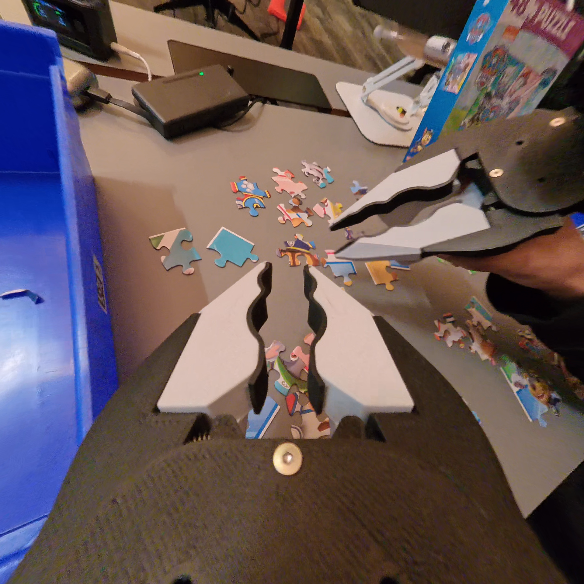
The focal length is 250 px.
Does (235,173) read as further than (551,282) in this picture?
Yes

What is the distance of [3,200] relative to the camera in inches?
7.88

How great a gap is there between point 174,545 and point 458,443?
0.060 metres

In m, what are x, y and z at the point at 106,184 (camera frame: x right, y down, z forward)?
(-0.180, -0.105, 0.237)

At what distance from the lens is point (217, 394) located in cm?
6.7

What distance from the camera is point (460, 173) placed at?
0.590 feet

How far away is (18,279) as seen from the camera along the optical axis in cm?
18.2

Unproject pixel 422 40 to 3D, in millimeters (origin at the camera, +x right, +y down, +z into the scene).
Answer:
(162, -314, 305)

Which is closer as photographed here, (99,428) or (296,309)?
(99,428)

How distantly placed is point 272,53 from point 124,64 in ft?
0.870

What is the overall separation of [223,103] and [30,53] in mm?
184

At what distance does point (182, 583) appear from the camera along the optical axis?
0.123 ft

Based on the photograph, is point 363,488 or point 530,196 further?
point 530,196

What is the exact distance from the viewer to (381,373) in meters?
0.073

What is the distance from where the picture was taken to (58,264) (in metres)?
0.195

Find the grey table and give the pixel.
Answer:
(196, 158)

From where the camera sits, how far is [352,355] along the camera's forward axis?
7.9 cm

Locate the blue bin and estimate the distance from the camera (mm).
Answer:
(41, 221), 203 mm

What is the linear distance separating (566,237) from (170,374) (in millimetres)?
258
